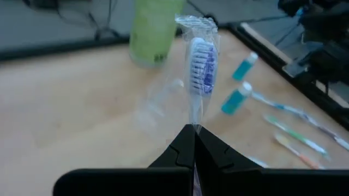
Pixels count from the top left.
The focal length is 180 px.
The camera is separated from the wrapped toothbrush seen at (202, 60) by 3.9 inches.
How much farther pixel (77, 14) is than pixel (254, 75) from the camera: 55.5 inches.
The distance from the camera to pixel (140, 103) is 15.3 inches.
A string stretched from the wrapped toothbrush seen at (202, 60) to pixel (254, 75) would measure 21.5 inches.
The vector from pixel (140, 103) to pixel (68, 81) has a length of 6.3 inches.
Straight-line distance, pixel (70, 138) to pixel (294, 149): 19.2 inches.
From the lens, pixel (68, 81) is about 14.7 inches away.
